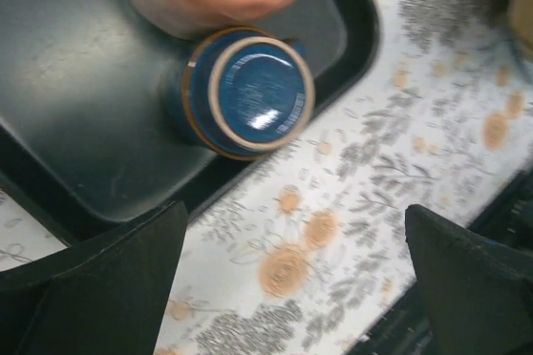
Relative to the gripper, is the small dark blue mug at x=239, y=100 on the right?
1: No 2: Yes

1

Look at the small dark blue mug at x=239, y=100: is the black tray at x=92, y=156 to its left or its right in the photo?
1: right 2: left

2

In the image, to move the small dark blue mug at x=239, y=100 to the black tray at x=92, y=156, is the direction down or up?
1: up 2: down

2

